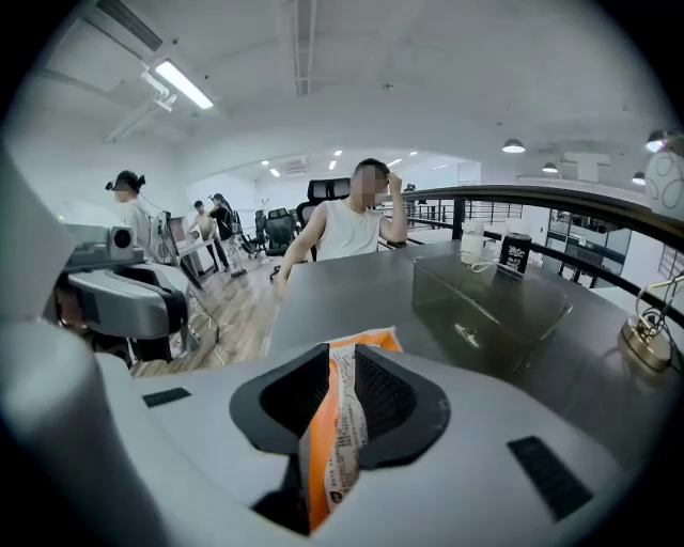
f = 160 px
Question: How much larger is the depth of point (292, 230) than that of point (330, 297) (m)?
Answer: 2.33 metres

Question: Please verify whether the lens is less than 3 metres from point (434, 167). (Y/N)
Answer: N

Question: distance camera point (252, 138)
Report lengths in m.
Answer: 2.40 metres

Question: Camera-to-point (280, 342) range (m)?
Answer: 0.24 metres

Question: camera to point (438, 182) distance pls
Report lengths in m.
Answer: 4.37 metres

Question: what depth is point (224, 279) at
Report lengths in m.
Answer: 2.76 metres

